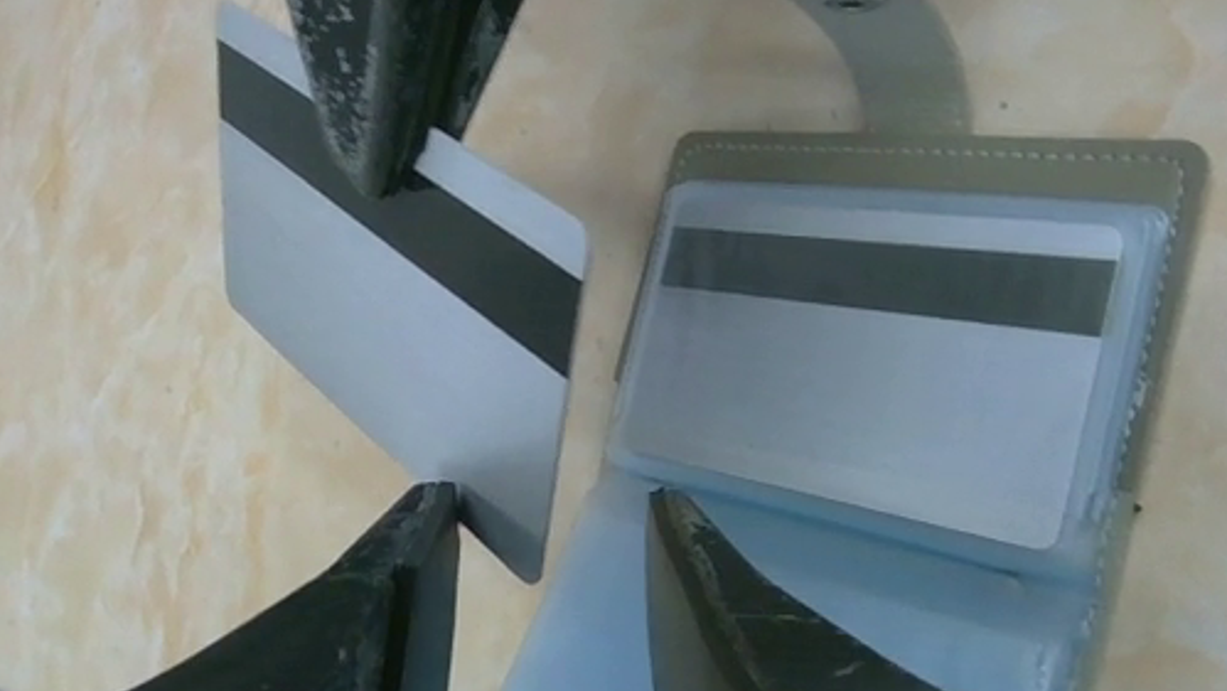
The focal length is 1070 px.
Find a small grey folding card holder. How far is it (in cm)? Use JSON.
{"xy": [913, 279], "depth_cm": 19.0}
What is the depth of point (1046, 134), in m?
0.191
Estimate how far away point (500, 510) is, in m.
0.140
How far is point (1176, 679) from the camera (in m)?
0.163
